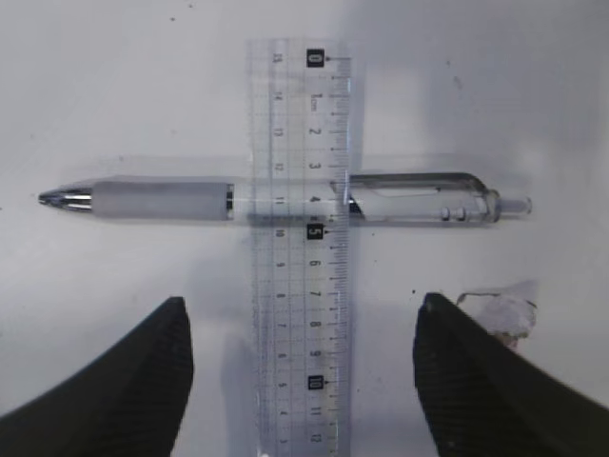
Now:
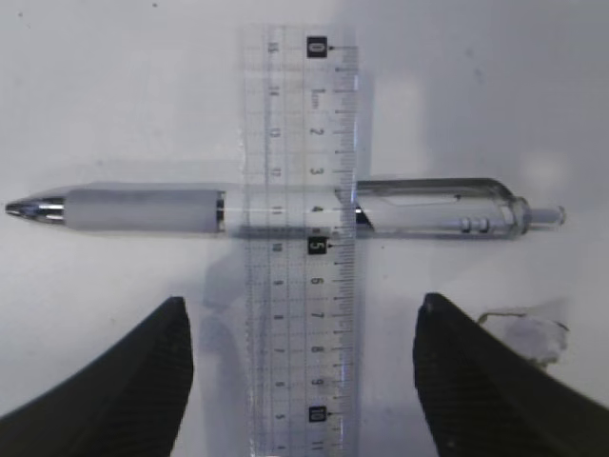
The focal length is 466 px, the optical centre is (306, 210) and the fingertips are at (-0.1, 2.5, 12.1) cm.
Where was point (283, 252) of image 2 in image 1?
[285, 237]
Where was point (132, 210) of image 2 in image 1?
[152, 200]
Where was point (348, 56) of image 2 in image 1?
[342, 66]
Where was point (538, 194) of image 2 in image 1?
[508, 186]
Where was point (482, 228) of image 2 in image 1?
[460, 216]
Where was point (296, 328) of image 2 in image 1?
[296, 305]
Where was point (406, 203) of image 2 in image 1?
[393, 194]
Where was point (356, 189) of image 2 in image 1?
[349, 182]
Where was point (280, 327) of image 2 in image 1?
[282, 305]
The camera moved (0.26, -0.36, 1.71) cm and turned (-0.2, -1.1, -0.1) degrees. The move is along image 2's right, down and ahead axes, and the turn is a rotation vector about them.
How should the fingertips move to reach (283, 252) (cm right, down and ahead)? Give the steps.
Same point in image 1: (285, 237)
Lens distortion: small
With the camera's turn undone = (285, 237) rotated by (0.2, 1.1, 0.1) degrees = (294, 235)
Parallax in y = 235 - 252 = -17 px
Pixels from centre = 235 - 210 = 25 px
Depth = (focal length * move down - pixels from centre * move ahead) / parallax = (466 * (-0.36) - 25 * 1.71) / (-17) = (-167.76 - 42.75) / (-17) = -210.51 / (-17) = 12.4 cm
Right of the camera = (x - centre x) * depth / focal length = (283 - 306) * 12.4 / 466 = -0.6 cm
Down from the camera = (y - centre y) * depth / focal length = (252 - 210) * 12.4 / 466 = 1.1 cm
Offset = (right, down, depth) - fingertips = (-0.6, 1.1, 12.4) - (-0.1, 2.5, 12.1) = (-0.5, -1.4, 0.3) cm
Between the fingers? maybe
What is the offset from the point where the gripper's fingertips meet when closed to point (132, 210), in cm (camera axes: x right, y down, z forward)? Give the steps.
Same point in image 1: (152, 200)
Lens distortion: small
With the camera's turn undone = (152, 200) rotated by (0.2, 1.1, 0.1) degrees = (162, 198)
Parallax in x = 162 - 132 = 30 px
Pixels from centre = 162 - 306 = -144 px
Depth = (focal length * move right - pixels from centre * move ahead) / parallax = (466 * 0.26 - (-144) * 1.71) / 30 = (121.16 - (-246.24)) / 30 = 367.4 / 30 = 12.2 cm
Right of the camera = (x - centre x) * depth / focal length = (132 - 306) * 12.2 / 466 = -4.6 cm
Down from the camera = (y - centre y) * depth / focal length = (210 - 210) * 12.2 / 466 = 0.0 cm
Offset = (right, down, depth) - fingertips = (-4.6, 0.0, 12.2) - (-0.1, 2.5, 12.1) = (-4.5, -2.5, 0.1) cm
Between the fingers? no
